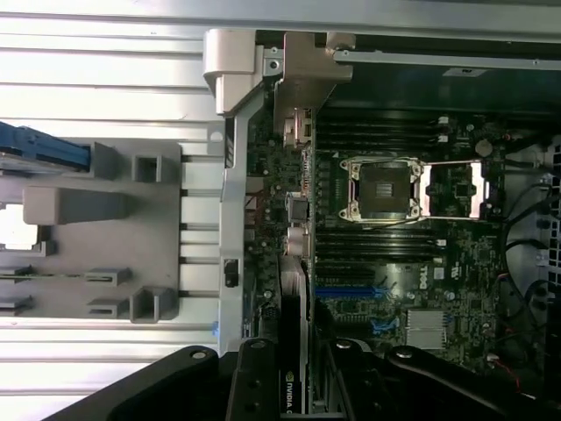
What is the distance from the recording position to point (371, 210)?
390mm

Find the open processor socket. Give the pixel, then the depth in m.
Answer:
(386, 189), 0.390 m

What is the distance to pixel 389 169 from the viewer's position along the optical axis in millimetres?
389

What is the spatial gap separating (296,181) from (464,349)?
0.910 ft

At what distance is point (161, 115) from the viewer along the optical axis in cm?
40.0

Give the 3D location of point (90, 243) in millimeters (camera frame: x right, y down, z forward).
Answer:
(-218, 33, 396)

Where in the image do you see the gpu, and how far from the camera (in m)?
[296,307], 0.140 m

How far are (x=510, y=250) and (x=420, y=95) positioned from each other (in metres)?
0.223

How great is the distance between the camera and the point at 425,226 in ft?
1.291

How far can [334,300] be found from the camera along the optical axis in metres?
0.393

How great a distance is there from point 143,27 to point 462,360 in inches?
21.19

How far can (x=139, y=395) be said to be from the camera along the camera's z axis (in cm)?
8.0

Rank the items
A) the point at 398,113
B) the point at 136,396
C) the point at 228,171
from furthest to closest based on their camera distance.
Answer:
the point at 398,113, the point at 228,171, the point at 136,396

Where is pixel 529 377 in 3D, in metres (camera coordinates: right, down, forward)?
(0.289, 0.188, 0.394)

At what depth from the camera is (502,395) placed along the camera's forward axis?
0.080m

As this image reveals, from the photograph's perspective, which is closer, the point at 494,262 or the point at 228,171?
the point at 228,171

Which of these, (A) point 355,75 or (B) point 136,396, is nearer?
(B) point 136,396

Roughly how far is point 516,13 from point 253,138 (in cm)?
34.4

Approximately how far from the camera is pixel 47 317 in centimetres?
39.5
